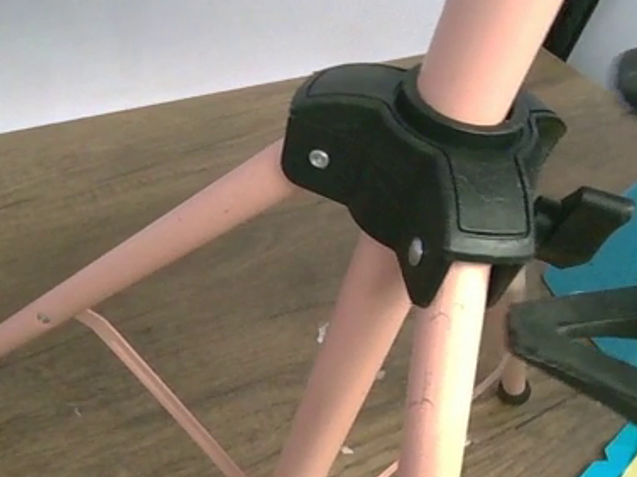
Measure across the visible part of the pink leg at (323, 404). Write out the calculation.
Physical span ≈ 1.7 cm
Edge pixels: (303, 397), (355, 416)
Span in the image = √((355 - 303)² + (416 - 397)²) = 55 px
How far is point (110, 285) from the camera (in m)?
0.221
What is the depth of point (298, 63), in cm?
64.6
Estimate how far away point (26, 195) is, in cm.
49.5
